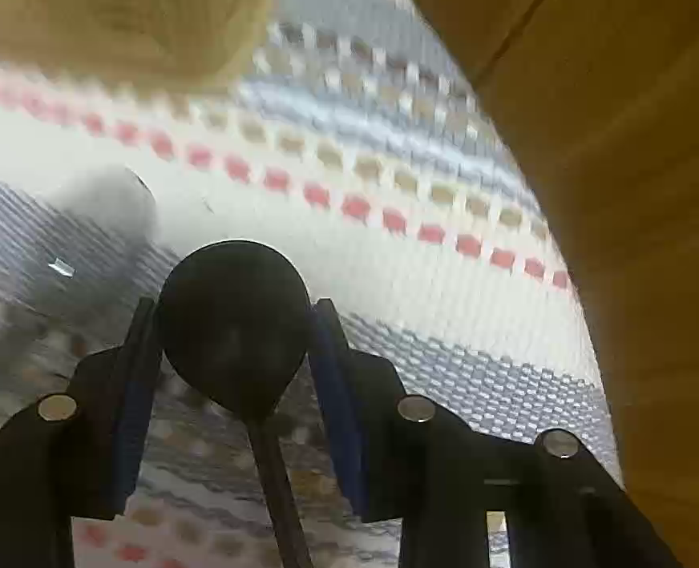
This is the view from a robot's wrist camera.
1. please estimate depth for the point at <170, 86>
The camera is 152 mm from the point at <170, 86>.
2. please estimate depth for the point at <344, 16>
The camera is 174 mm from the point at <344, 16>.
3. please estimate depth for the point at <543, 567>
The camera is 67 mm from the point at <543, 567>.
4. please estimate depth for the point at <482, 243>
The camera is 171 mm from the point at <482, 243>.
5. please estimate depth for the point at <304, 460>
The camera is 151 mm from the point at <304, 460>.
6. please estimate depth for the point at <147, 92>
The camera is 156 mm from the point at <147, 92>.
